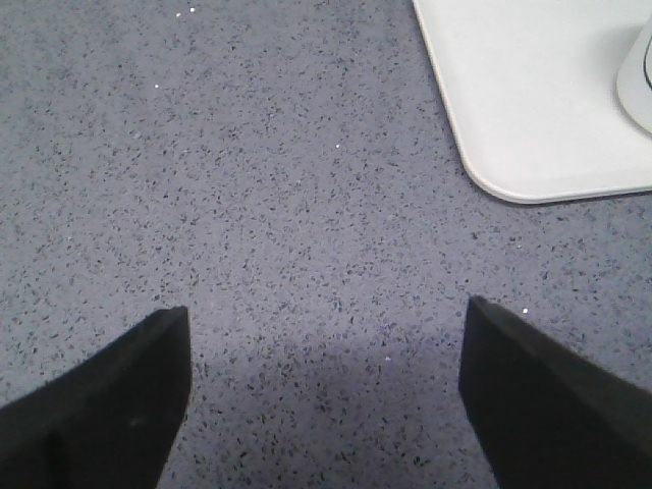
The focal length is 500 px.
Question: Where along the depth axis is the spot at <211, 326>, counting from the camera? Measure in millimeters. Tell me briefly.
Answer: Roughly 256 millimetres.

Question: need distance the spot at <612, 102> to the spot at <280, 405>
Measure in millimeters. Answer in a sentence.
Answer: It's about 276 millimetres.

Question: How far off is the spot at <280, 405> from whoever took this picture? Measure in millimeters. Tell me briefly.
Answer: Depth: 235 millimetres.

